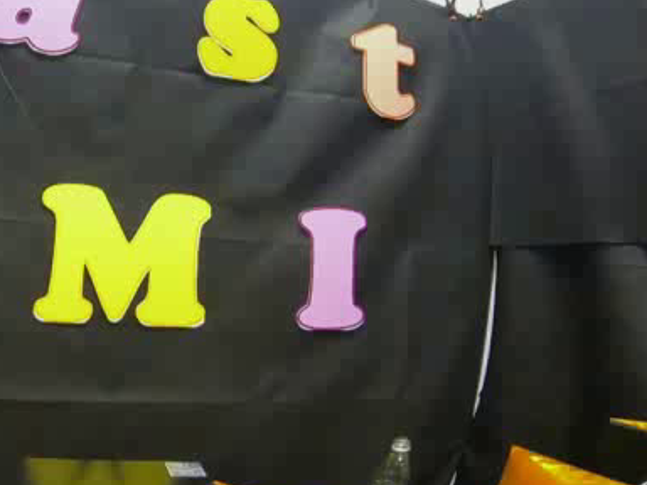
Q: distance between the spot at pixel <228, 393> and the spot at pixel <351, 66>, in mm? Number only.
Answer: 816
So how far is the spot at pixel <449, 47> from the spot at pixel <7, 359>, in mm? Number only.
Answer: 1291
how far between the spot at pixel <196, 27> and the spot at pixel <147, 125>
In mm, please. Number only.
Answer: 272
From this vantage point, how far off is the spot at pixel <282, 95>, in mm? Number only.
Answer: 1079
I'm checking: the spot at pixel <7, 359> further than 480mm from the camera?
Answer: Yep
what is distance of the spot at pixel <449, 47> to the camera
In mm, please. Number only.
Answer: 1301
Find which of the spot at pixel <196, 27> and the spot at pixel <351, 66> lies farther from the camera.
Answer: spot at pixel <351, 66>
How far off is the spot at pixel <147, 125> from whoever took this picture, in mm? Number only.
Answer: 938
